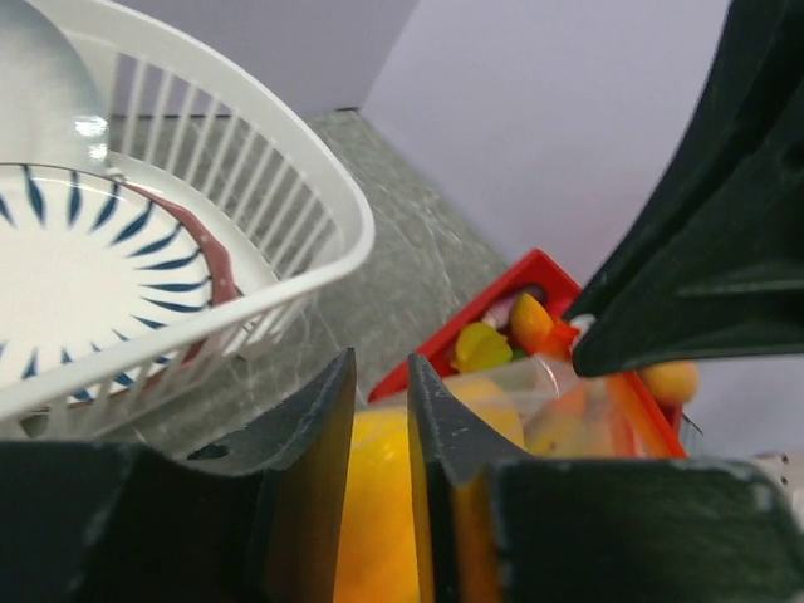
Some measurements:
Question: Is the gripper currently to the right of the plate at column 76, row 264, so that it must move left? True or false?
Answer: true

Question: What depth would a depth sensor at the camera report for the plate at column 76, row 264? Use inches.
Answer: approximately 13.5 inches

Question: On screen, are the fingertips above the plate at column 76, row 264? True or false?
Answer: false

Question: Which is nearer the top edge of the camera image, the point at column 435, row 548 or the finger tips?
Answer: the finger tips

